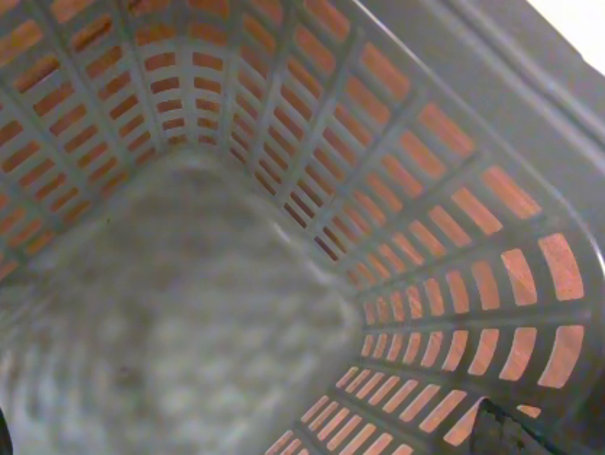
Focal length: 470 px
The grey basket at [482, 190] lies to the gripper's right.
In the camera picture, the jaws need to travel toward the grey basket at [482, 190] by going up.
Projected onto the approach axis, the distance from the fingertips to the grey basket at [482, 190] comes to 11.6 centimetres.
